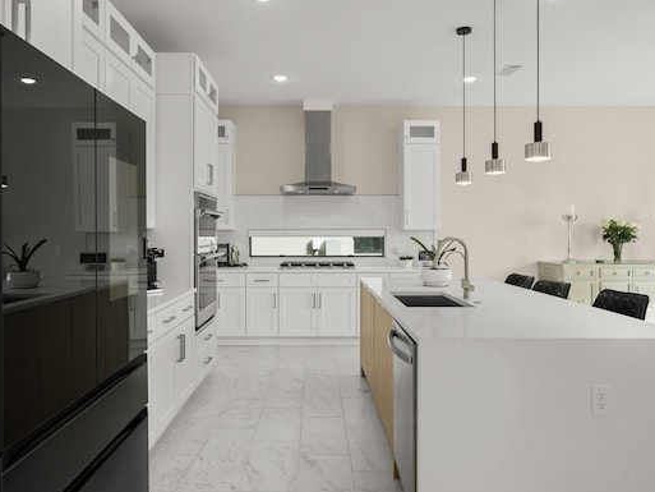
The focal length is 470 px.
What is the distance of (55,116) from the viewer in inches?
41.9

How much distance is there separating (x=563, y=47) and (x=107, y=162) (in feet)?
13.9

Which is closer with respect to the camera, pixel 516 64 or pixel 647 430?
pixel 647 430

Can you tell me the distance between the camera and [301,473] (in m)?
2.48

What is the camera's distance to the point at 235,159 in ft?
19.6

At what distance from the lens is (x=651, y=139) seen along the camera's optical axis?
6157mm

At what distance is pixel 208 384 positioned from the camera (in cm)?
404

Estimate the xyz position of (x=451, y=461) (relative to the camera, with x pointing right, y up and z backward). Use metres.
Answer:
(0.46, -0.80, -1.76)

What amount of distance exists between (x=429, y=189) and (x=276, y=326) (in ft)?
8.03

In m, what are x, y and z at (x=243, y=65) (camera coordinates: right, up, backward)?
(-0.82, 1.76, -4.58)

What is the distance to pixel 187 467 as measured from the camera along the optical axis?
2.55 meters

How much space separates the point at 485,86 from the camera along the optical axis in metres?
5.23

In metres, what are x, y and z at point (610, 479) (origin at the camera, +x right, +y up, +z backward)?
(1.04, -0.86, -1.75)

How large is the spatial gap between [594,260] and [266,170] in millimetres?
4233

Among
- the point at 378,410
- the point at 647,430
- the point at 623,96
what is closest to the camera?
the point at 647,430

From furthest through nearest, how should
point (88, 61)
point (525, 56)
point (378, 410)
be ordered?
point (525, 56) > point (378, 410) > point (88, 61)

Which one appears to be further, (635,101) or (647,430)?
(635,101)

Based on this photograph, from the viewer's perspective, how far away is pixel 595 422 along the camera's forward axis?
1.76 m

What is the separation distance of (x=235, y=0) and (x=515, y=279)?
10.5ft

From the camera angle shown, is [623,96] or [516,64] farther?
[623,96]

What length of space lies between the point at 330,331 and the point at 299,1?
3438 millimetres

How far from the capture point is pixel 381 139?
6049mm
